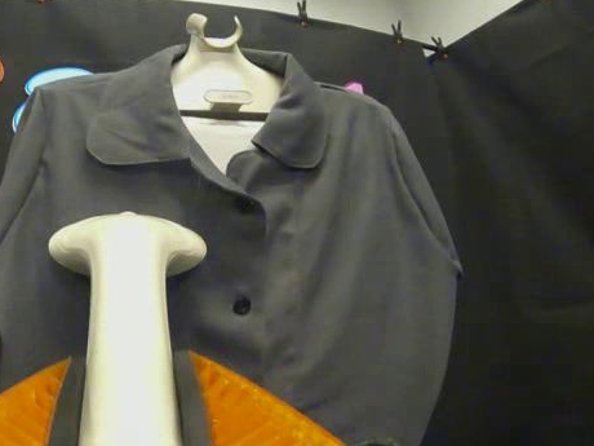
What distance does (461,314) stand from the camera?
4.258ft

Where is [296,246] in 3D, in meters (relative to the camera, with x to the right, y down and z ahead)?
(0.000, 0.023, 0.370)

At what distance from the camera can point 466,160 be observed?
1.358 m

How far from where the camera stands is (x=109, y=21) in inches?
40.42

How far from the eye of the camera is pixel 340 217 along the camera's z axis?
15.63 inches

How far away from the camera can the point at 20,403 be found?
0.091 meters

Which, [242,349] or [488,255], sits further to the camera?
[488,255]

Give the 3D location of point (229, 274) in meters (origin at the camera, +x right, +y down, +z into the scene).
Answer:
(-0.053, 0.048, 0.340)

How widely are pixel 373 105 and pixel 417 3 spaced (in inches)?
69.76

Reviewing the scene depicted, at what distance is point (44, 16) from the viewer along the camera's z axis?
0.947 m

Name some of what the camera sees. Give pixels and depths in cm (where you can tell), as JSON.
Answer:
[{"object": "garment steamer", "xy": [128, 323], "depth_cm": 13.9}, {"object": "dark grey buttoned shirt", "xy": [311, 246], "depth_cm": 37.6}, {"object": "pale hanger", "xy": [218, 71]}]

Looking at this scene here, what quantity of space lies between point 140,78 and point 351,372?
370 mm

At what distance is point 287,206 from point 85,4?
1.145 meters

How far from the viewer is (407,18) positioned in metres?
1.840

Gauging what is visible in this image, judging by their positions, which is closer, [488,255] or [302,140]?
[302,140]

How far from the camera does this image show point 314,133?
15.81 inches

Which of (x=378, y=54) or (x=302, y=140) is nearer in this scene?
(x=302, y=140)

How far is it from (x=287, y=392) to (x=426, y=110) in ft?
4.272
